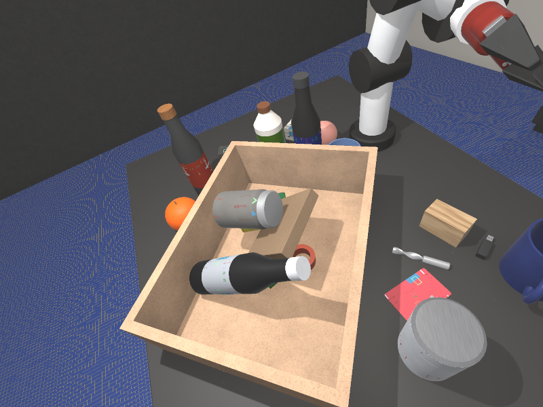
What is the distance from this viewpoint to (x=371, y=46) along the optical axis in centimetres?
50.4

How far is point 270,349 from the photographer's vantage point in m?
0.425

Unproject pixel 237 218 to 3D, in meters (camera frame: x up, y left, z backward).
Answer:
(-0.024, 0.055, -0.441)

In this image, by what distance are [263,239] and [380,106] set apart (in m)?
0.390

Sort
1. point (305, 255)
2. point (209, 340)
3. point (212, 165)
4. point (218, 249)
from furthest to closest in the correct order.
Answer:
1. point (212, 165)
2. point (218, 249)
3. point (305, 255)
4. point (209, 340)

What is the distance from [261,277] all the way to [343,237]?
0.722ft

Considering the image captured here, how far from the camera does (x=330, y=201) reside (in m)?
0.588

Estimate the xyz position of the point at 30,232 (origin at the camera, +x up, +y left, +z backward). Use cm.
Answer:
(-22.5, 188.1, -212.8)

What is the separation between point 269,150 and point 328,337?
360 millimetres

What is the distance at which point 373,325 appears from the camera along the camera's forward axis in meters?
0.421

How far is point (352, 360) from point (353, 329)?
0.032 meters

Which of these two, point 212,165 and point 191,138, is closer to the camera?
point 191,138

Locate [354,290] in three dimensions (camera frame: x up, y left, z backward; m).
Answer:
(-0.109, -0.104, -0.341)

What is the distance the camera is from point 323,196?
60.0 centimetres

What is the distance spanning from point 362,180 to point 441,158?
209 millimetres

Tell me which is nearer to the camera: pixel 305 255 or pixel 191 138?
pixel 305 255

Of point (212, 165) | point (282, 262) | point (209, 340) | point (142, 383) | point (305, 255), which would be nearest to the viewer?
point (282, 262)

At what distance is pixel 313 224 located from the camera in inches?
21.97

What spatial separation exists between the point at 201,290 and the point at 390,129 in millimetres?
548

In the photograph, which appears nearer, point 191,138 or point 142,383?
point 191,138

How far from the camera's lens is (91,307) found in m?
1.594

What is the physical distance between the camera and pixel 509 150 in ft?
5.710

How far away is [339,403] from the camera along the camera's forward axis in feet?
0.896
